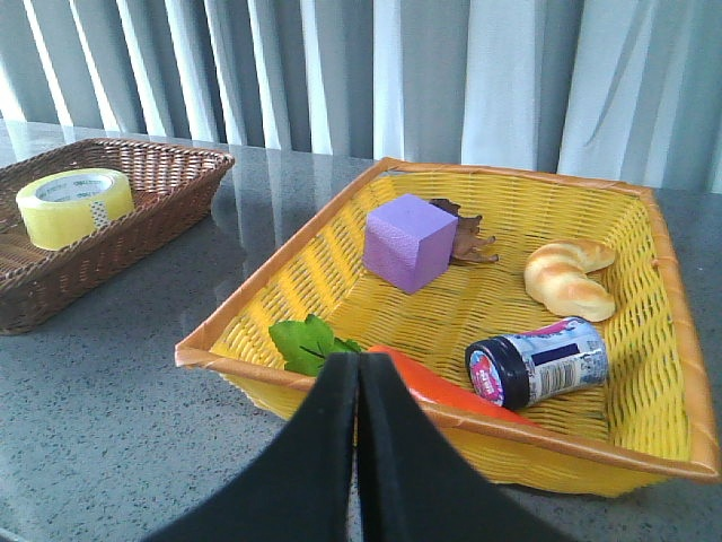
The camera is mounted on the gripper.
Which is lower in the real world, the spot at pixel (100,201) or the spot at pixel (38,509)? spot at pixel (38,509)
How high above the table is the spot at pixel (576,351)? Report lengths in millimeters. 50
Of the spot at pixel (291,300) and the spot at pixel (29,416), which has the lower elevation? spot at pixel (29,416)
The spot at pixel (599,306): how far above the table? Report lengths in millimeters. 30
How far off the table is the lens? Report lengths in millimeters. 285
